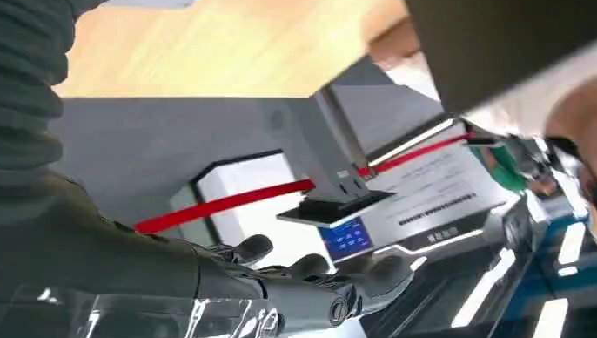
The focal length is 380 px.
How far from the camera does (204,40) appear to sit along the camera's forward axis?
0.497 metres

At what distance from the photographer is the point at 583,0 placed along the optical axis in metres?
0.244

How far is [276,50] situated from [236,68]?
70mm

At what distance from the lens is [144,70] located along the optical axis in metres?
0.508

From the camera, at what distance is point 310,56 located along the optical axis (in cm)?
66.7

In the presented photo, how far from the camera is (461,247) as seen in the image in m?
4.475

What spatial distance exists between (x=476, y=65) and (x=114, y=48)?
15.26 inches

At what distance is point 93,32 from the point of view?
1.320ft

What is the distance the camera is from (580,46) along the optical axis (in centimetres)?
24.1

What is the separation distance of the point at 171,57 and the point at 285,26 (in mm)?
161

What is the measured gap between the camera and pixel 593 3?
0.787 feet

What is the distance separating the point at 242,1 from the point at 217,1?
0.032m

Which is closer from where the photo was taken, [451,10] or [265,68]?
[451,10]

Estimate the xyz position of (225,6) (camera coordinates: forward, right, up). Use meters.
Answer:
(0.442, -0.084, 0.189)

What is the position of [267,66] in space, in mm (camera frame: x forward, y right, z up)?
(645, -52, 174)

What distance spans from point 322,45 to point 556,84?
0.475 metres

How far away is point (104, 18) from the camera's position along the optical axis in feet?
1.270

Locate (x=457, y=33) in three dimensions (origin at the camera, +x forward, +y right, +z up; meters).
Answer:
(0.311, 0.134, 0.114)

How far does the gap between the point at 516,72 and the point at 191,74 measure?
0.447 meters
